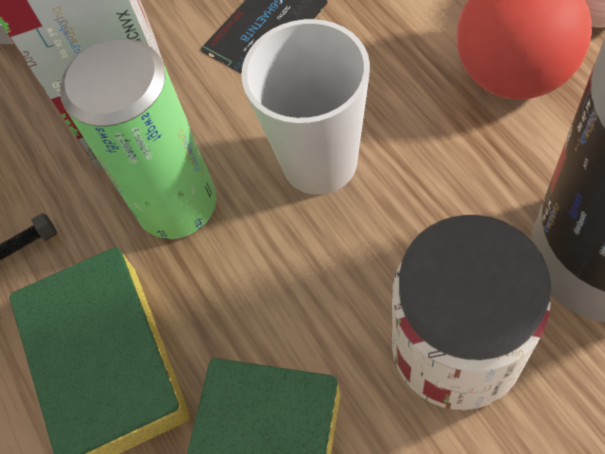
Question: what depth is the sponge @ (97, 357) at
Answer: approximately 41.7 cm

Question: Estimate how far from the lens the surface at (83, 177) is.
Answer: approximately 50.9 cm

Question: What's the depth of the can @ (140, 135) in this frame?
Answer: approximately 37.8 cm

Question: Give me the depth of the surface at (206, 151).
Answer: approximately 50.8 cm

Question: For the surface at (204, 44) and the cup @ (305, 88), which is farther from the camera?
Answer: the surface at (204, 44)

